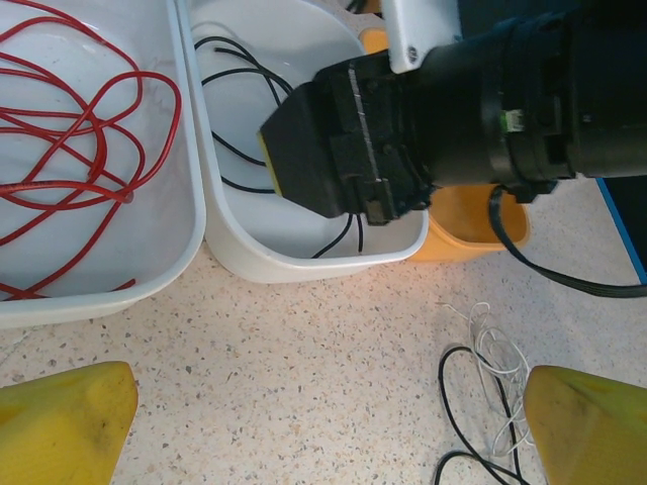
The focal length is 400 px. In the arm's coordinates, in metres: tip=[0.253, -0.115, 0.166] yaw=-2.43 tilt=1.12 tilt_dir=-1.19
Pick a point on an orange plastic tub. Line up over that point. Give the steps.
Orange plastic tub: pixel (461, 202)
Going straight down, the gripper lands at: (167, 436)
Offset right in the image ~ 0.266 m
Offset up in the image ~ 0.251 m
Image right, in the arm's axes = (cos(yaw), sin(yaw)) = (cos(-2.43), sin(-2.43)) = (-0.757, -0.653)
Image up, in the arm's axes = (-sin(yaw), cos(yaw)) = (0.653, -0.757)
Move = offset right * image right + offset up * image up = 0.266 * (-0.757, -0.653) + 0.251 * (0.653, -0.757) = (-0.037, -0.364) m
Target = tip + move = (0.253, -0.115) + (-0.037, -0.364) = (0.216, -0.479) m
Length of the move = sqrt((-0.037)**2 + (-0.364)**2) = 0.366 m
Lined up already (within 0.02 m)? 0.366 >= 0.02, so no
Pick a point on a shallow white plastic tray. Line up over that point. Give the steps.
Shallow white plastic tray: pixel (152, 241)
Going straight down, the gripper lands at: (167, 436)
Offset right in the image ~ -0.033 m
Offset up in the image ~ 0.105 m
Image right, in the arm's axes = (cos(yaw), sin(yaw)) = (cos(-2.43), sin(-2.43)) = (-0.757, -0.653)
Image up, in the arm's axes = (-sin(yaw), cos(yaw)) = (0.653, -0.757)
Move = offset right * image right + offset up * image up = -0.033 * (-0.757, -0.653) + 0.105 * (0.653, -0.757) = (0.094, -0.058) m
Target = tip + move = (0.253, -0.115) + (0.094, -0.058) = (0.347, -0.173) m
Length of the move = sqrt(0.094**2 + (-0.058)**2) = 0.110 m
Lined up already (within 0.02 m)? 0.110 >= 0.02, so no
